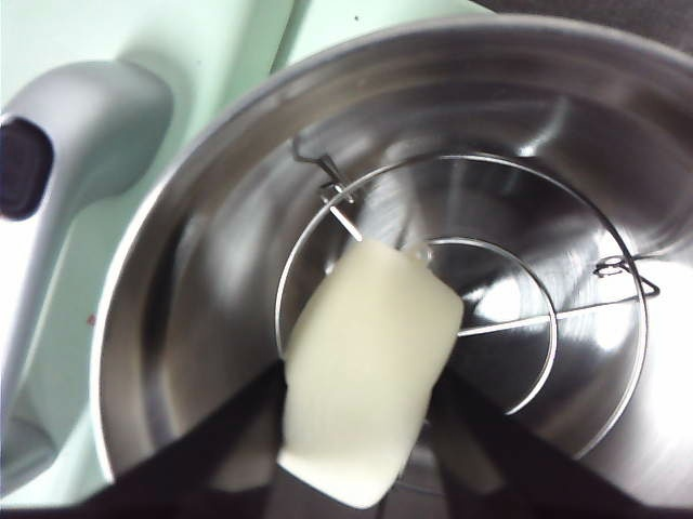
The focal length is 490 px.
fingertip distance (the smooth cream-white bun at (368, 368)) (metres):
0.021
